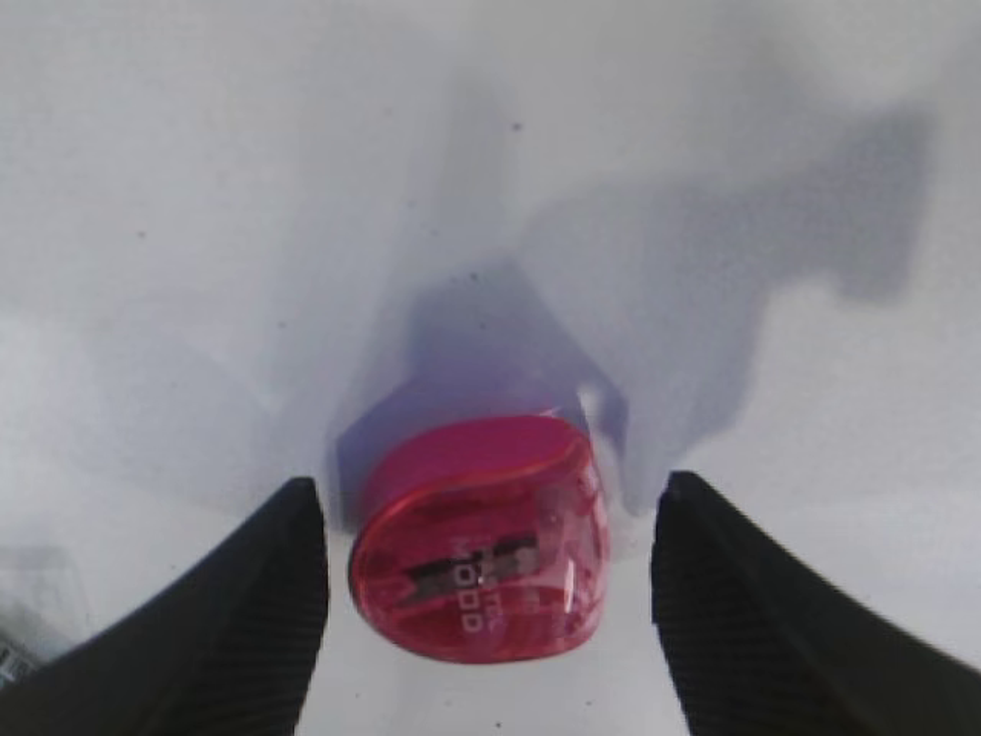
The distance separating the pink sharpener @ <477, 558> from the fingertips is 1.0 cm.
